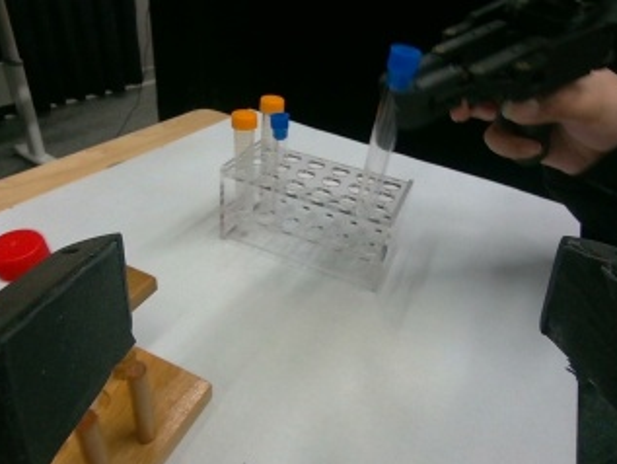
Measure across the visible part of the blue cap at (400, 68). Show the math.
Physical span ~ 2.4 cm
Edge pixels: (394, 88), (408, 45)
Apparent span = sqrt((408 - 394)**2 + (88 - 45)**2) = 45 px
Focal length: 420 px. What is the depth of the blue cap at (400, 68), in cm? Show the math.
Distance from the camera = focal length * physical span / apparent span = 420 * 2.4 / 45 = 22.4 cm
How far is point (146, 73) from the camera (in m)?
2.660
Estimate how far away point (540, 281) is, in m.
0.394
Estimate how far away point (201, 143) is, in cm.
57.2
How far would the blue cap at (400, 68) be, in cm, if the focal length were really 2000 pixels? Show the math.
Distance from the camera = focal length * physical span / apparent span = 2000 * 2.4 / 45 = 106.7 cm
